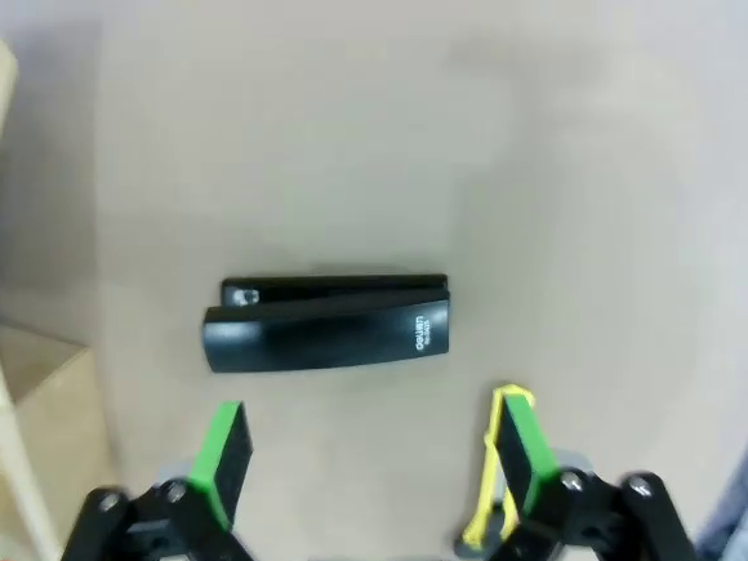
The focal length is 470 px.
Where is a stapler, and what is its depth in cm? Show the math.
Location: (324, 325)
Edges: (202, 325), (447, 321)
Apparent size = sqrt((447 - 202)^2 + (325 - 321)^2) = 245 px
Actual size ≈ 11.0 cm
Distance from the camera = focal length * actual size / apparent size = 470 * 11.0 / 245 = 21.1 cm
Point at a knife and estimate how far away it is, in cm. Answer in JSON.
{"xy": [489, 498], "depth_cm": 26.9}
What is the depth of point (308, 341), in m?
0.203
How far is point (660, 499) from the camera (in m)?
0.086
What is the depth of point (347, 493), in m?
0.285
